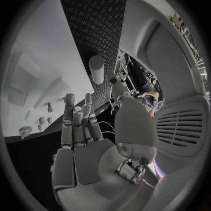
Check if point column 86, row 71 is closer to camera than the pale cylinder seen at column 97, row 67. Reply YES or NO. NO
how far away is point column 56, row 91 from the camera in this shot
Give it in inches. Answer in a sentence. In this image, the depth of point column 56, row 91 is roughly 4.4 inches.
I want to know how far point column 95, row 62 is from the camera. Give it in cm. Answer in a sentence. The distance from the camera to point column 95, row 62 is 10.9 centimeters.
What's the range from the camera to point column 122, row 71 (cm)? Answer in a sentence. Point column 122, row 71 appears at a camera distance of 198.0 centimeters.
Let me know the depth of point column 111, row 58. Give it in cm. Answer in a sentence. Point column 111, row 58 has a depth from the camera of 14.5 centimeters.
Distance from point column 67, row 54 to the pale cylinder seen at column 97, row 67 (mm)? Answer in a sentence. The real-world distance between the pale cylinder seen at column 97, row 67 and point column 67, row 54 is approximately 59 millimeters.
